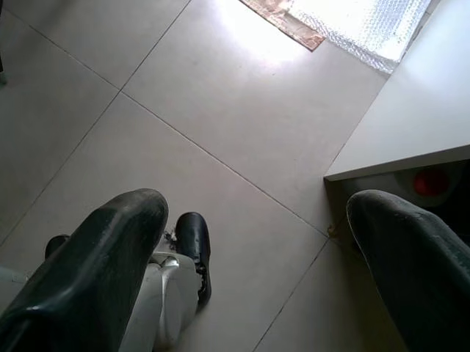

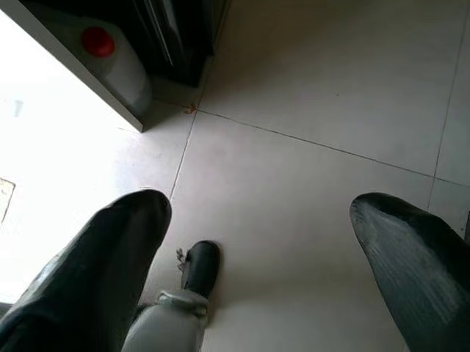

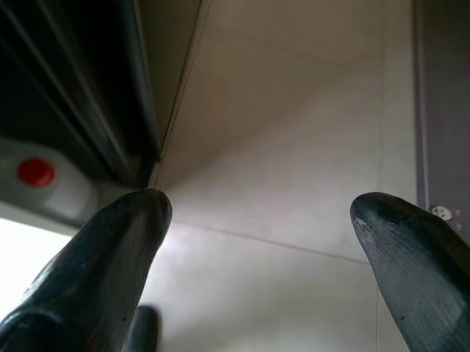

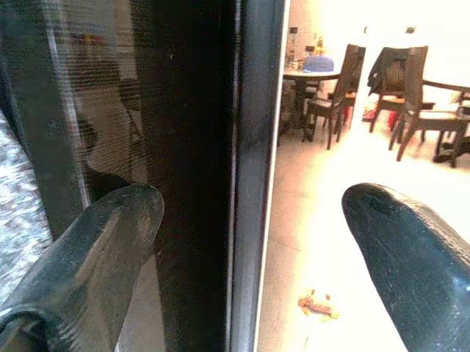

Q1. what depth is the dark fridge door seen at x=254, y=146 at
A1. It's about 14.3 cm away.

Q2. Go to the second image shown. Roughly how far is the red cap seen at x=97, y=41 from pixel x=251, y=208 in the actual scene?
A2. About 44.5 cm.

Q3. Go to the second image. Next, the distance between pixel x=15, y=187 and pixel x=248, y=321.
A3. Approximately 60.6 cm.

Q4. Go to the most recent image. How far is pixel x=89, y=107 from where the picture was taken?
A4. 8.3 cm or so.

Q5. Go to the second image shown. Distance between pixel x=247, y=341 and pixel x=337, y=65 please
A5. Close to 73.0 cm.

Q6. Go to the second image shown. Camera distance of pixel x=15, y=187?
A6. The depth is 67.5 cm.

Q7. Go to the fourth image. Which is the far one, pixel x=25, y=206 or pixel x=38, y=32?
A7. The farther one is pixel x=25, y=206.

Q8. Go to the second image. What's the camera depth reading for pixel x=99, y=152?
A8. It's about 68.9 cm away.

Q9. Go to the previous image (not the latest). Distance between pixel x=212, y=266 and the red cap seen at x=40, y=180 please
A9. Straight line: 38.2 cm.

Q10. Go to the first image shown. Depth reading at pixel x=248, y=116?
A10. I'd estimate 69.0 cm.

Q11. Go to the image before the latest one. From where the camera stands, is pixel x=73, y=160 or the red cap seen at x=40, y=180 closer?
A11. The red cap seen at x=40, y=180 sits closer.

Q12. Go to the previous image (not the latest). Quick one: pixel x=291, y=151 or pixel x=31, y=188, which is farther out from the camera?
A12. Pixel x=291, y=151.

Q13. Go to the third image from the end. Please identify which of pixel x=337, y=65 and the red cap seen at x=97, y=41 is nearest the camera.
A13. The red cap seen at x=97, y=41 is nearer the lens.

